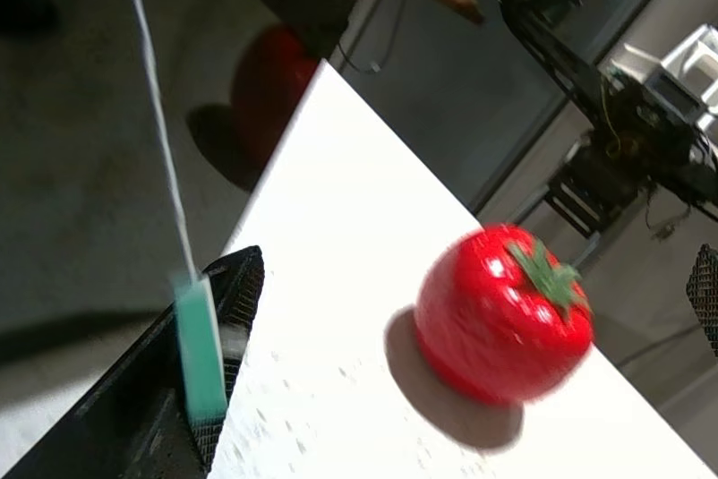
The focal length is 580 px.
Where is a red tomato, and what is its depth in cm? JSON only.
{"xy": [504, 313], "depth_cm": 22.2}
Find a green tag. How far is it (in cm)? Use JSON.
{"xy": [199, 357], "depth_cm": 8.6}
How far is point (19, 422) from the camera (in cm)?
15.6
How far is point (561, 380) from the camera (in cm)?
23.9
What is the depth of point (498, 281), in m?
0.226
